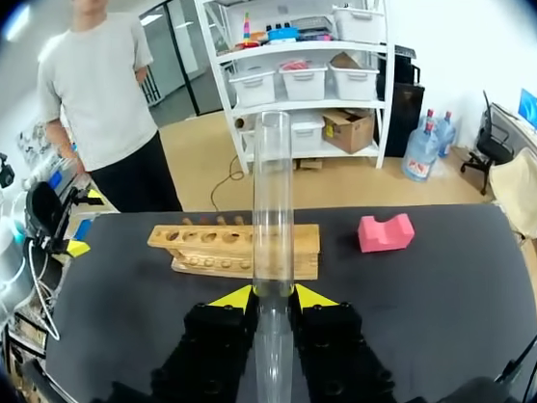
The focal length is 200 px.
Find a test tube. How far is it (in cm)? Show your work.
Pixel: (272, 215)
Opposite edges: (253, 270), (292, 270)
Span in the image = 292 - 253 = 39 px
Actual span: about 2.1 cm
Depth = focal length * actual span / span in the image = 200 * 2.1 / 39 = 10.8 cm
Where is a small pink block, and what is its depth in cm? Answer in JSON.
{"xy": [392, 234], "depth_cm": 27.6}
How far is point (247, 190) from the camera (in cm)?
160.2
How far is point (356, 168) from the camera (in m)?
1.572
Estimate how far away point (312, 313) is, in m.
0.077
